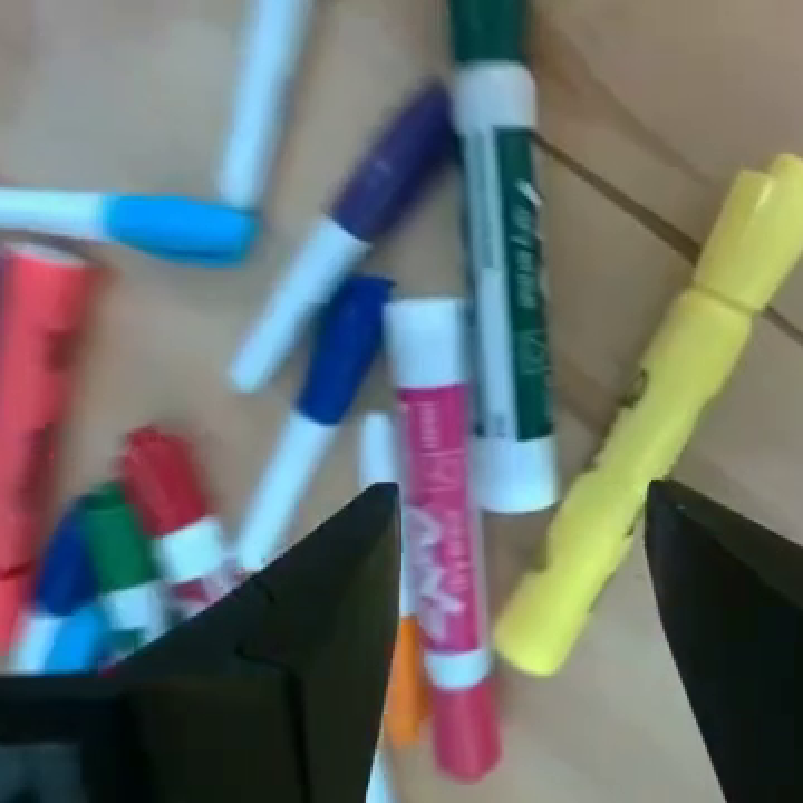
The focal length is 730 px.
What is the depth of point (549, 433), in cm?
15.9
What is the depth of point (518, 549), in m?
0.179
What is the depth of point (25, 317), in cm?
18.4
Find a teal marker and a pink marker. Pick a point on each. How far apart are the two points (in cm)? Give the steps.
Teal marker: at (496, 90), depth ≈ 14.5 cm
Pink marker: at (424, 322), depth ≈ 15.7 cm
Offset in the image plane ≈ 4.8 cm
Depth offset = 15.7 - 14.5 = 1.2 cm
Distance = √(offset in the image plane² + depth offset²) = √(4.8² + 1.2²) = 4.9 cm
